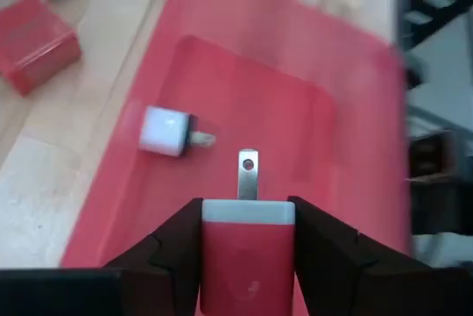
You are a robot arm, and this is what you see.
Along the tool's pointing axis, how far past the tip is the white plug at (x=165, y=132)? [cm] 9.1 centimeters or so.
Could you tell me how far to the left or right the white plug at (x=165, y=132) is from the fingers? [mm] Looks like 48 millimeters to the left.
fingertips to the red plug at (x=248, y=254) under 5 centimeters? Yes
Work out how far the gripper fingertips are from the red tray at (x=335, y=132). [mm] About 196 millimeters.
